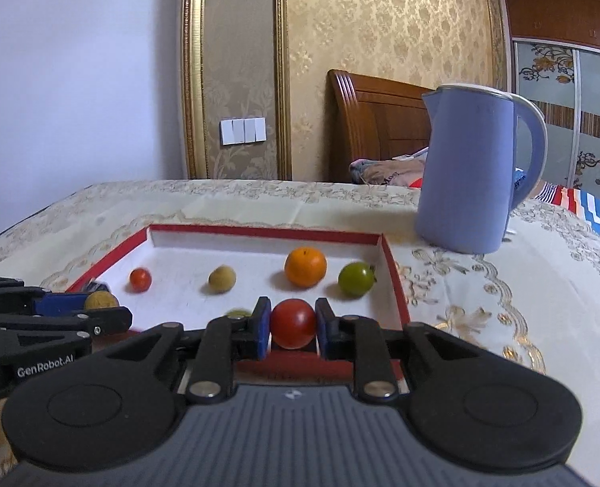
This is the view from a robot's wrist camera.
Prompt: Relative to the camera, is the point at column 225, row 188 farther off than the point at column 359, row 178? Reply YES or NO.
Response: NO

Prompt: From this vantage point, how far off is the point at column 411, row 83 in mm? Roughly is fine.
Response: 1455

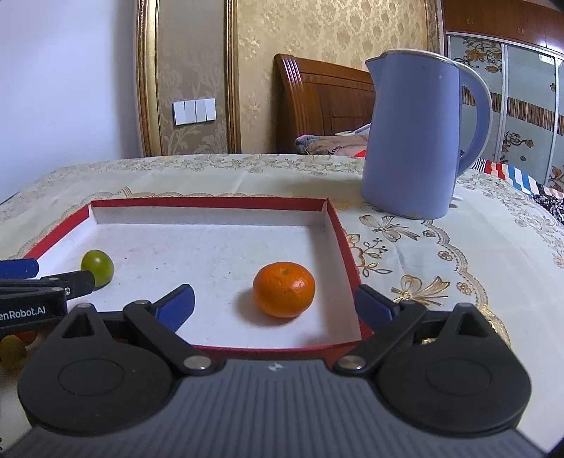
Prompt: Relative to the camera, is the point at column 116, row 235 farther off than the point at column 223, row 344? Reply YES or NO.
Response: YES

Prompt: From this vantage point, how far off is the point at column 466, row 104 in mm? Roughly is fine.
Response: 2417

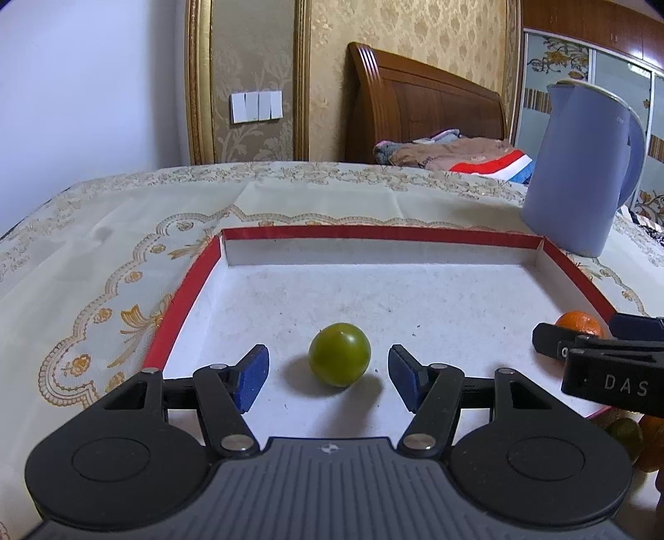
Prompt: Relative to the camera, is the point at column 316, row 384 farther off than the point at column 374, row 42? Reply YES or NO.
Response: NO

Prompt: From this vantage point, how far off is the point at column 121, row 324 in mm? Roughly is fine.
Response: 193

